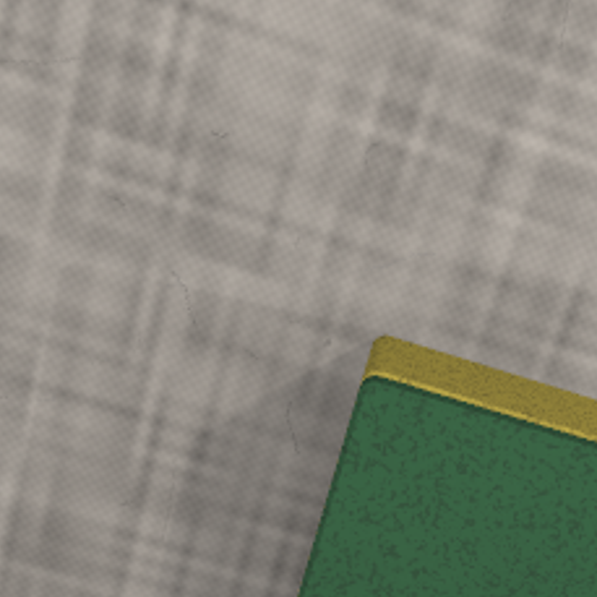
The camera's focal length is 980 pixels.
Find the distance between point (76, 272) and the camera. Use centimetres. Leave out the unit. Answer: 19.9
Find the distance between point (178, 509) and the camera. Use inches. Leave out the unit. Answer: 8.1
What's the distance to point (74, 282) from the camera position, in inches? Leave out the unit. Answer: 7.9
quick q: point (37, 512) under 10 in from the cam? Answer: yes
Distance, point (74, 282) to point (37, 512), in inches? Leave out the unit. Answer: 1.9
